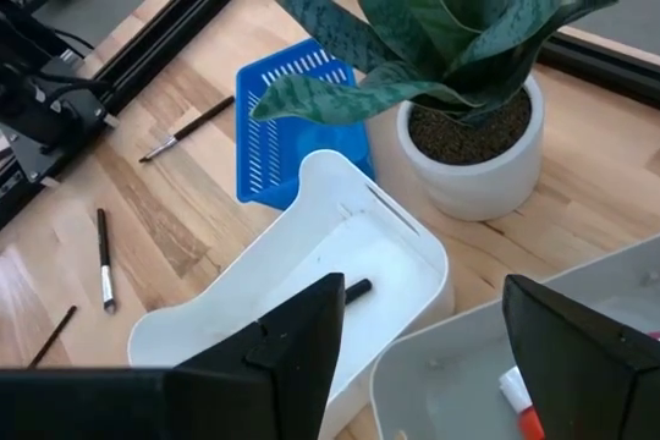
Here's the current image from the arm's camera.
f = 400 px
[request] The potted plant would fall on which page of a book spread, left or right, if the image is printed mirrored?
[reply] Left
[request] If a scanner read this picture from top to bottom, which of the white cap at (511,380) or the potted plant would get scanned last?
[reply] The white cap
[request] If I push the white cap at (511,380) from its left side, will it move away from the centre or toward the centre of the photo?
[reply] Away from the centre
